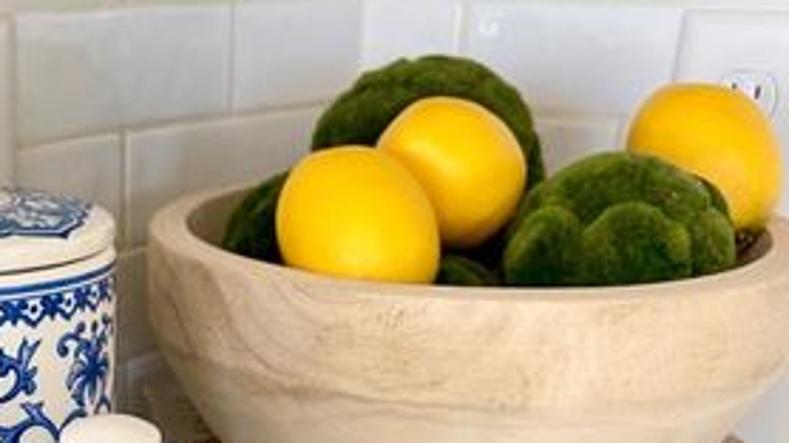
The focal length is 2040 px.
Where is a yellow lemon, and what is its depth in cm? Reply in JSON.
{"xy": [359, 220], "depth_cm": 91.5}
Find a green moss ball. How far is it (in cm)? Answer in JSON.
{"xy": [617, 225], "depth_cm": 91.7}
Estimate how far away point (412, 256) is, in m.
0.92
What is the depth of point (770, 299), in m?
0.91
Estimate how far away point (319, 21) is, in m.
1.27
